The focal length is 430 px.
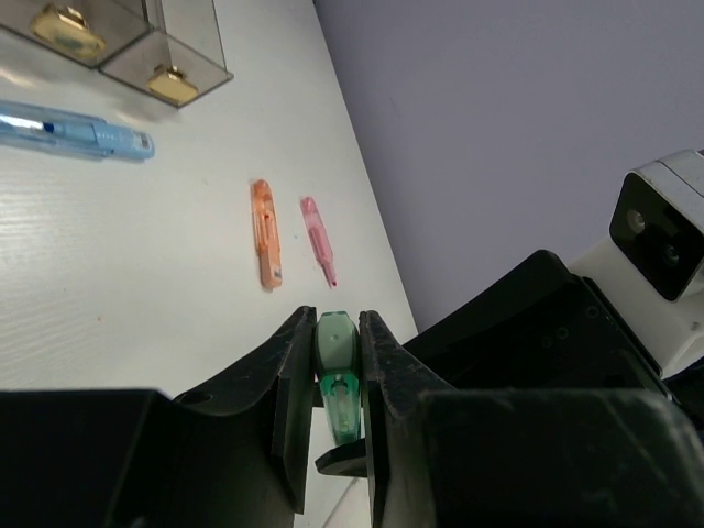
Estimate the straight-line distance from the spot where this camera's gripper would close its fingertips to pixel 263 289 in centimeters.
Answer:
29.2

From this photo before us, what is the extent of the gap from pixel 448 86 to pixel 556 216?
296mm

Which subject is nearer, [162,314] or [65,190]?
[65,190]

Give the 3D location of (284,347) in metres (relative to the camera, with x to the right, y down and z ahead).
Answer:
(-0.017, 0.019, 0.105)

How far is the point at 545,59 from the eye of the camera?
69.7cm

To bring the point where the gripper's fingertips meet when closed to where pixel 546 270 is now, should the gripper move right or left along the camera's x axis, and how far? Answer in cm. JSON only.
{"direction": "right", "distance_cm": 8.5}

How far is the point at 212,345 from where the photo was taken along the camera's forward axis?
35.0 centimetres

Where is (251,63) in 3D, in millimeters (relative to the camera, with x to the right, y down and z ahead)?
(-126, -252, 521)

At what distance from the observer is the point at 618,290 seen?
0.174m

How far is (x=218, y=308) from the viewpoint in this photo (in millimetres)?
368

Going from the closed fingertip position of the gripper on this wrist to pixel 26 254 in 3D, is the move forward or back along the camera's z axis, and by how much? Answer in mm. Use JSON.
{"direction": "forward", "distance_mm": 94}

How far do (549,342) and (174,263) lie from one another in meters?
0.276

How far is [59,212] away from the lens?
0.877 ft

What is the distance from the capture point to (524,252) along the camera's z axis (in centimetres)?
75.9

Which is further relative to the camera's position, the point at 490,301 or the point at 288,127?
the point at 288,127

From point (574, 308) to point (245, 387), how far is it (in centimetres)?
14.7

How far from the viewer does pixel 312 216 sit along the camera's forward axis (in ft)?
1.779

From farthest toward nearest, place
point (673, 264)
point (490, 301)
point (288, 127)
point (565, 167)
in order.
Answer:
point (565, 167) → point (288, 127) → point (490, 301) → point (673, 264)

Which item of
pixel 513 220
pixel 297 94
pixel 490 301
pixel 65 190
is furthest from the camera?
pixel 513 220

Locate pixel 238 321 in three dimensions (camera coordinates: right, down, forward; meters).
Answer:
(-0.104, 0.046, 0.384)

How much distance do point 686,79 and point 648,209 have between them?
0.662m

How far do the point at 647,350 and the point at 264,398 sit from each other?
0.509ft

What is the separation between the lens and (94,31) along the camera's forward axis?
0.917ft

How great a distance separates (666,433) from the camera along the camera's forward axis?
3.3 cm

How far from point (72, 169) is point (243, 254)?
165mm

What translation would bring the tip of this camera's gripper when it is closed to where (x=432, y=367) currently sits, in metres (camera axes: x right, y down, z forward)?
(0.040, 0.026, 0.037)

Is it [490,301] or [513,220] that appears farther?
[513,220]
